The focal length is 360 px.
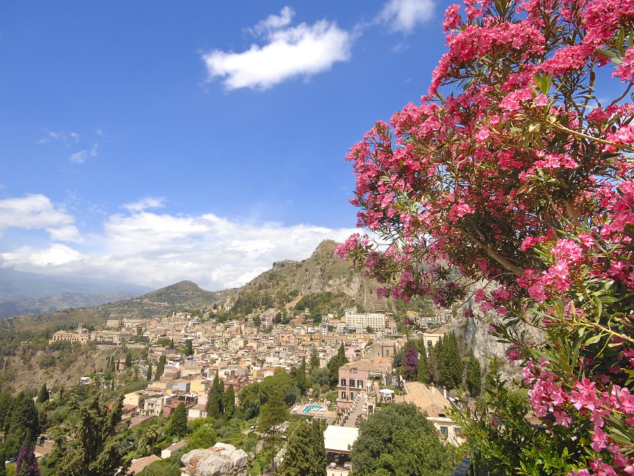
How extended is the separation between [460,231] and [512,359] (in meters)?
1.11

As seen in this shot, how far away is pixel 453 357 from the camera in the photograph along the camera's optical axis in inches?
1286

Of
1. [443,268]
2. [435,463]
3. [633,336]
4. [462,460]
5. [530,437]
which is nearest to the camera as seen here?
[633,336]

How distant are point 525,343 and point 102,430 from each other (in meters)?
15.4

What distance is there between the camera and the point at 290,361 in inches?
2425

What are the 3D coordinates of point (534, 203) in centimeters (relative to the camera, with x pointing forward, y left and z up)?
(299, -174, 28)

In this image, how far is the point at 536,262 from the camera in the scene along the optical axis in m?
2.91

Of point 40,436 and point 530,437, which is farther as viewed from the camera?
point 40,436

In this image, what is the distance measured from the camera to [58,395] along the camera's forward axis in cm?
5754

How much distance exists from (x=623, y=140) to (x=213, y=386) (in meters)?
46.2

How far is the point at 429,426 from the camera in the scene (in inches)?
741

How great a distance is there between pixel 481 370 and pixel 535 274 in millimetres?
34484

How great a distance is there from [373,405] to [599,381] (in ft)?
102

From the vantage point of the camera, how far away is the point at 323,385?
4666 cm

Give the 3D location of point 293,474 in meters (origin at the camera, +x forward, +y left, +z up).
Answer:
(17.95, 1.18, -11.63)

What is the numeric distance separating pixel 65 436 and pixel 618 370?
17.7m

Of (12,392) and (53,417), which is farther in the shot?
(12,392)

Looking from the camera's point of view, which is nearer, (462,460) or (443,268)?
(462,460)

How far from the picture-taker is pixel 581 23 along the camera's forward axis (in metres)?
2.92

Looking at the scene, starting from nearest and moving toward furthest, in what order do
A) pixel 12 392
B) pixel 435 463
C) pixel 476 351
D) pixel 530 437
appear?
1. pixel 530 437
2. pixel 435 463
3. pixel 476 351
4. pixel 12 392

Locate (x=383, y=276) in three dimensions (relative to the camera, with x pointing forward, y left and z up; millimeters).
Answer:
(4296, -773, -451)

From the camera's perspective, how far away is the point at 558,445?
200cm

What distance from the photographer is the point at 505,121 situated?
237 cm
